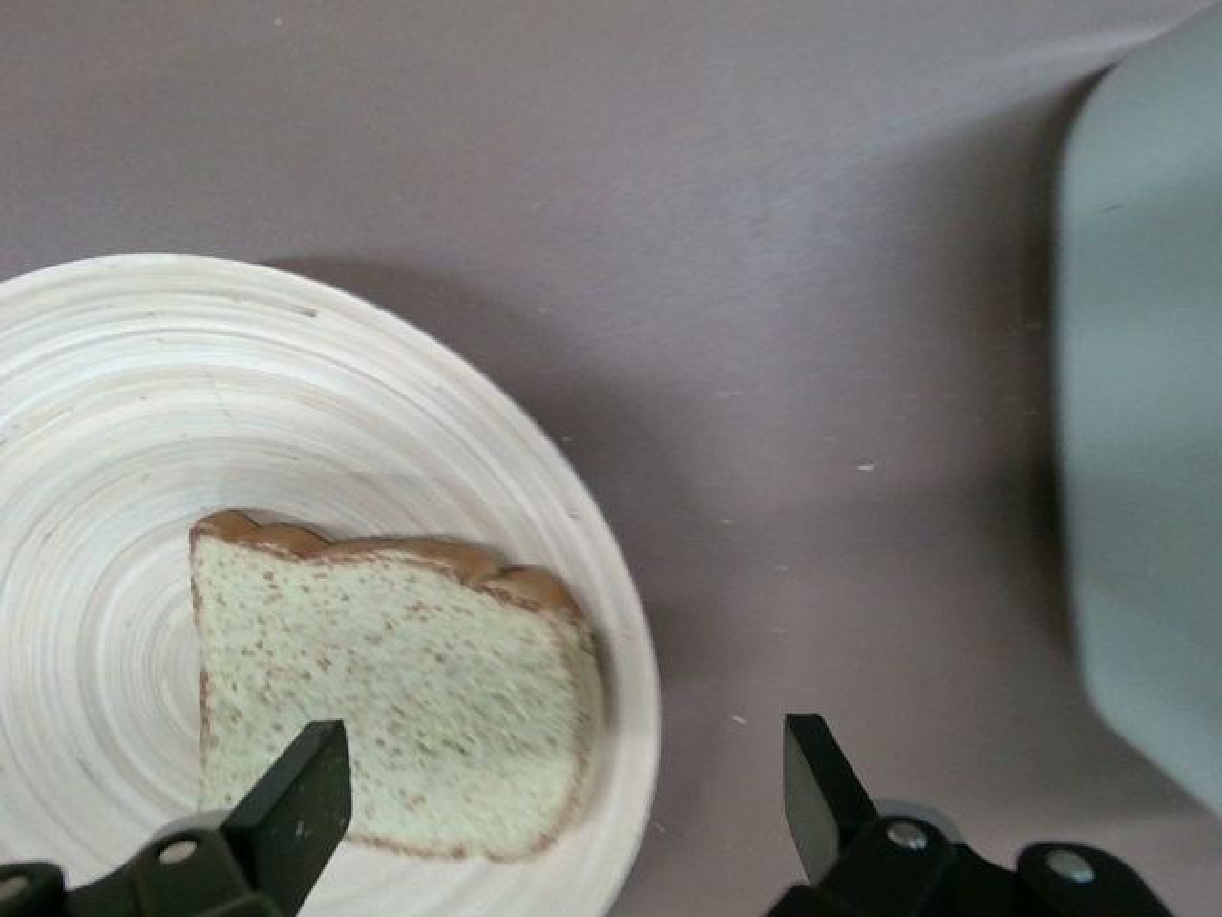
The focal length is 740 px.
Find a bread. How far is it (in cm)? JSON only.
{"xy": [455, 667], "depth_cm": 23.9}
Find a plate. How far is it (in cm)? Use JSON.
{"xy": [180, 386], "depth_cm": 24.1}
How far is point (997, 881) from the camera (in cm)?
10.0
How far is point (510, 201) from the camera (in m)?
0.26
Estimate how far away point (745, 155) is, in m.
0.25
